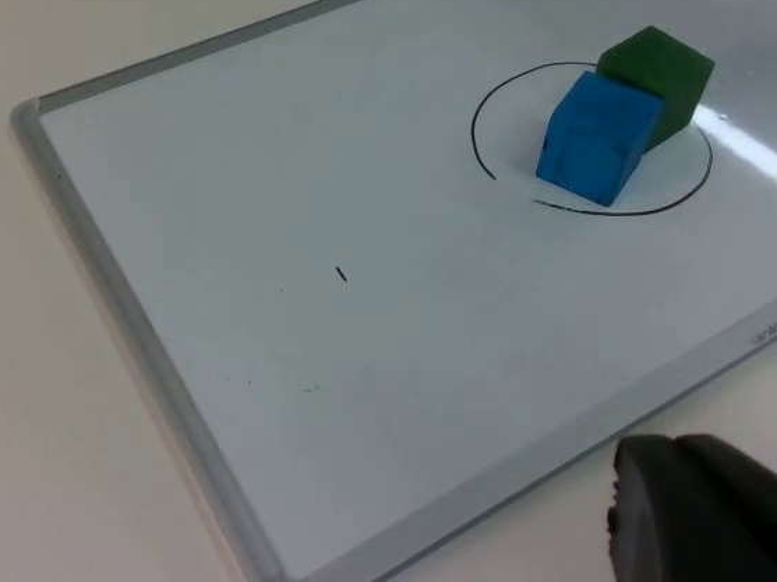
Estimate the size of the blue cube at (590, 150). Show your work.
Real size ≈ 6.6 cm
Edges: (573, 191), (619, 85)
Apparent size = √((619 − 573)² + (191 − 85)²) = 116 px
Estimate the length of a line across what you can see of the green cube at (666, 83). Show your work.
Real size ≈ 6.6 cm
Edges: (635, 34), (690, 120)
Apparent size = √((690 − 635)² + (120 − 34)²) = 102 px
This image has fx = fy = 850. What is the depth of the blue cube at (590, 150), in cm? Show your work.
Depth = focal length × real size / apparent size = 850 × 6.6 / 116 = 48.4 cm
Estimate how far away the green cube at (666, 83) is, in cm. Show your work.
Depth = focal length × real size / apparent size = 850 × 6.6 / 102 = 55.0 cm
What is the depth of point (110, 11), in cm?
65.7
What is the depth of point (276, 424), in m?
0.426
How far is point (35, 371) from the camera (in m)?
0.450
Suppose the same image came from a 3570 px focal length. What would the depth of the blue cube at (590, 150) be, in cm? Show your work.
Depth = focal length × real size / apparent size = 3570 × 6.6 / 116 = 203.1 cm
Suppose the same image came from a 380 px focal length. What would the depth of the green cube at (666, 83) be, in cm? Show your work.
Depth = focal length × real size / apparent size = 380 × 6.6 / 102 = 24.6 cm
